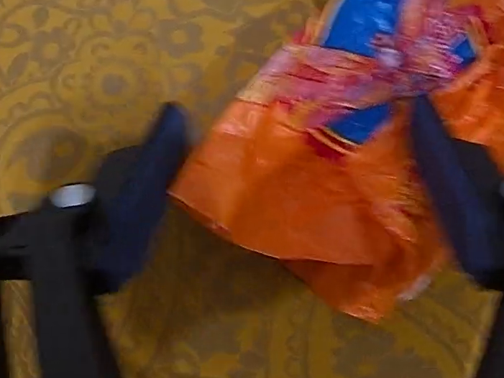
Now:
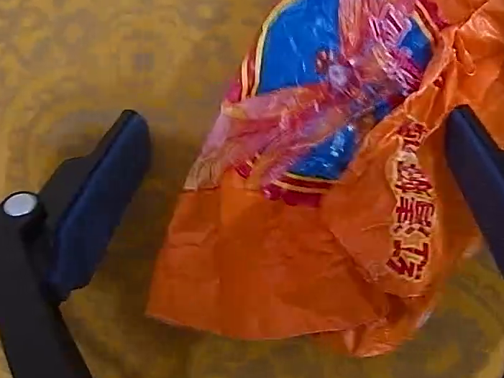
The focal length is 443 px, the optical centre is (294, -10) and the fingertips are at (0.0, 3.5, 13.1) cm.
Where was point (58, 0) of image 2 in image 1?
[39, 17]
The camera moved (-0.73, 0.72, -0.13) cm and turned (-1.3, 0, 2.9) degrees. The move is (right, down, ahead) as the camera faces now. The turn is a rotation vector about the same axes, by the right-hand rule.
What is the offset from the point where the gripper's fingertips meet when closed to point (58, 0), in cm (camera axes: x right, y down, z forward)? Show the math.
Match in image 1: (39, 17)
Lens distortion: too large to triangulate
Depth ~ 13.5 cm
Right of the camera ~ -8.0 cm
Down from the camera ~ 0.3 cm
Offset = (right, down, depth) - fingertips = (-8.0, 0.3, 13.5) - (0.0, 3.5, 13.1) = (-8.0, -3.2, 0.4) cm
Would the fingertips close on that exact spot? no
